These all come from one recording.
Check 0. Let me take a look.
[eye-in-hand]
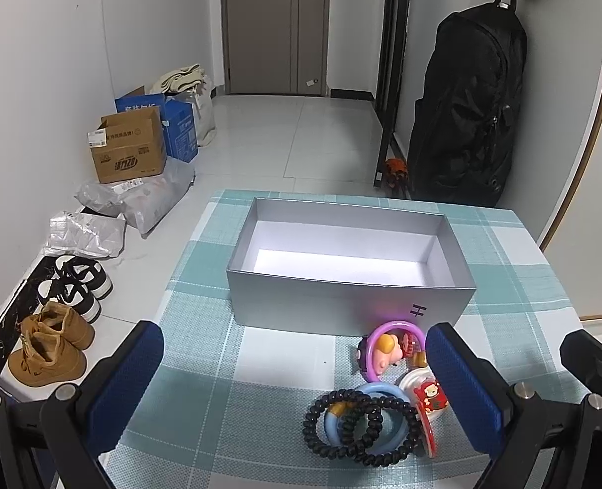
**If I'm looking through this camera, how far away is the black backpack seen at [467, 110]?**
43.3 centimetres.

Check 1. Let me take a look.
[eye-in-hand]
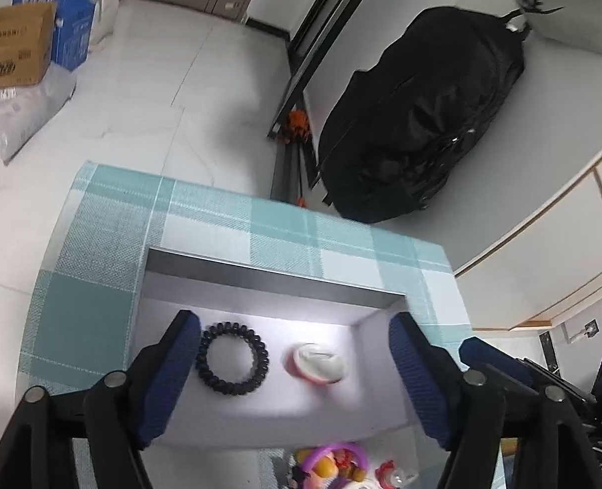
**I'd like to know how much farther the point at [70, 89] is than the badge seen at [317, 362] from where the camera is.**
My estimate is 48.5 centimetres.

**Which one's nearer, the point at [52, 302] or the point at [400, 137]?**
That's the point at [52, 302].

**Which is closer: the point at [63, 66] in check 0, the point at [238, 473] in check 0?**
The point at [238, 473] in check 0 is closer.

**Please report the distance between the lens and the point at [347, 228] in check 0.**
Looks like 28.7 centimetres.

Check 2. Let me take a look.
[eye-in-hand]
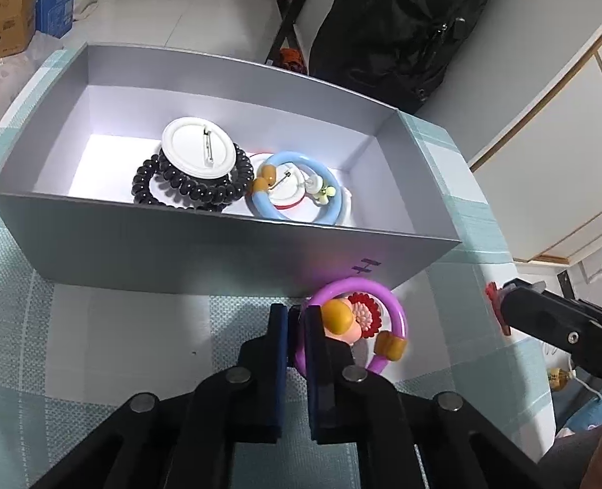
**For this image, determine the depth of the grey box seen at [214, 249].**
About 9.6 centimetres from the camera.

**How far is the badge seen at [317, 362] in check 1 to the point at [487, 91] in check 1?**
Estimated: 40.9 centimetres.

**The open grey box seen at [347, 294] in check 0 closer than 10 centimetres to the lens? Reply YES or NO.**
NO

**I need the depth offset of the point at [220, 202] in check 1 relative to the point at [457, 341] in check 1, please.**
Just about -4.6 centimetres.

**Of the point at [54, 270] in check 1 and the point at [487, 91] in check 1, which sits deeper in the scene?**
I'd go with the point at [487, 91] in check 1.

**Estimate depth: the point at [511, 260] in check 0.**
The camera is 30.6 centimetres from the point at [511, 260] in check 0.

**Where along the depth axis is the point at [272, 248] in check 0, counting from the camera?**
Around 30.8 centimetres.

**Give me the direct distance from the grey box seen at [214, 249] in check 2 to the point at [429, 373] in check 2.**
It's about 14.2 centimetres.

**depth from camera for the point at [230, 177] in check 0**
It's about 126.4 centimetres away.

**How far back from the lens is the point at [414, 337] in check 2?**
Roughly 16.7 centimetres from the viewpoint.

